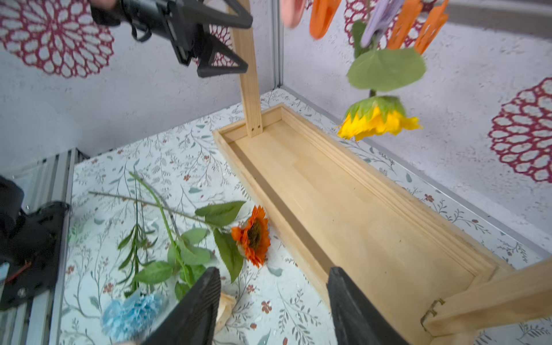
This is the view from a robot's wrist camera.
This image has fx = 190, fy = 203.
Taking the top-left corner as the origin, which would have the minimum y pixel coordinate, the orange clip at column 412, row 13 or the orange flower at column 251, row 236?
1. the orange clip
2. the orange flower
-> 1
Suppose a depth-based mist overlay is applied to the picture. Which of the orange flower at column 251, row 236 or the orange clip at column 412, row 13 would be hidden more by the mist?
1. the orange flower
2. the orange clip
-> 1
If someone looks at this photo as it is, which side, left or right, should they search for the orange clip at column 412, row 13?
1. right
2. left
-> 1
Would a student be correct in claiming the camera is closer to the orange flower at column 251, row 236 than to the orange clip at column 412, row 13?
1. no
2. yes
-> 1
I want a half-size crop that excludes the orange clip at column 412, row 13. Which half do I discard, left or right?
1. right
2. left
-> 1
